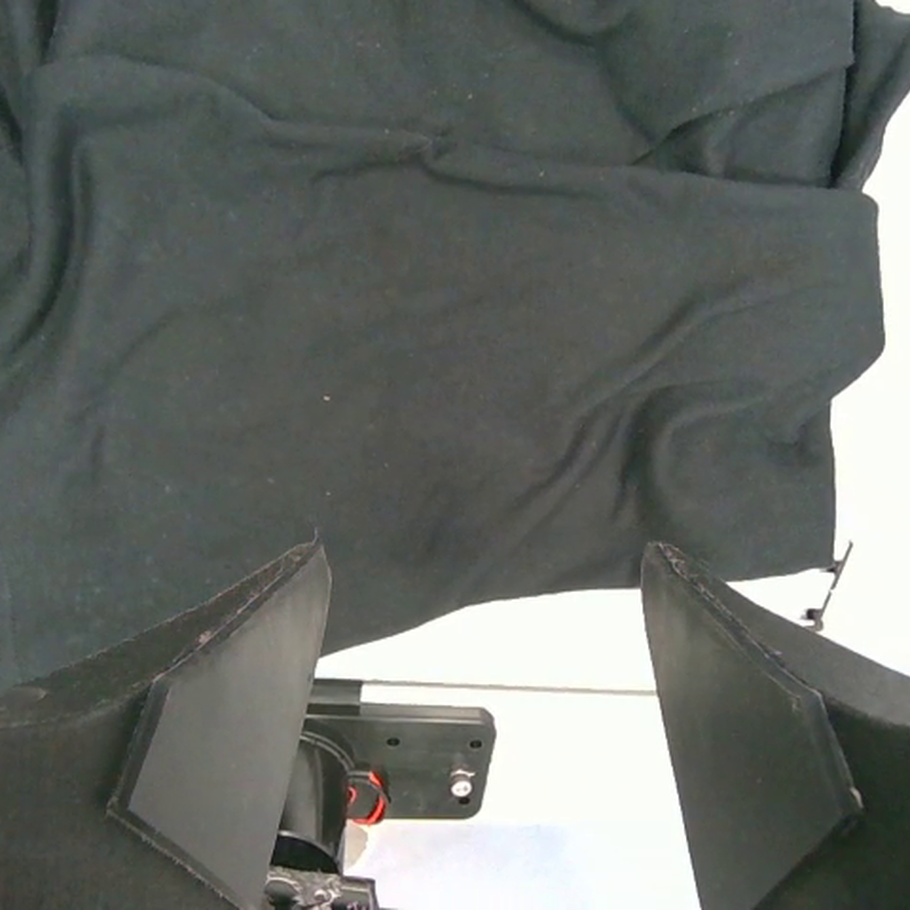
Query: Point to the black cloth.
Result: column 395, row 323
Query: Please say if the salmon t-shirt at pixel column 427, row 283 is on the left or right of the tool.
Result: salmon t-shirt not found
